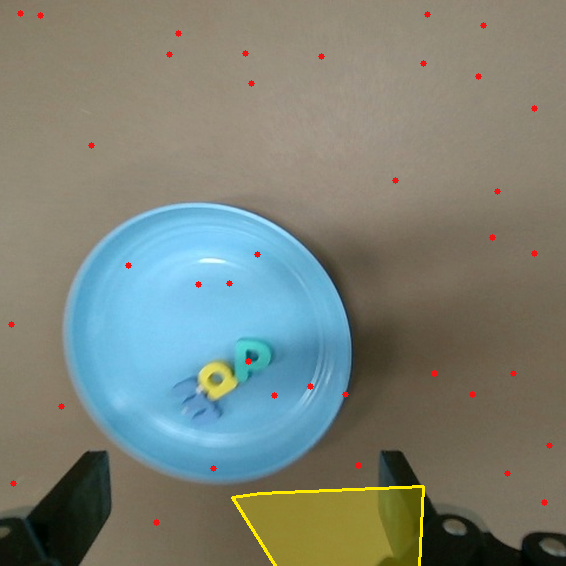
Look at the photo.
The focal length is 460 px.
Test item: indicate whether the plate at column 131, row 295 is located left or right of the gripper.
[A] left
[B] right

A

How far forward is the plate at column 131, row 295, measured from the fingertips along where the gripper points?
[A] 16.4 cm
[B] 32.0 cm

A

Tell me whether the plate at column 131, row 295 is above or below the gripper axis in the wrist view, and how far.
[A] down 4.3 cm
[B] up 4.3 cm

B

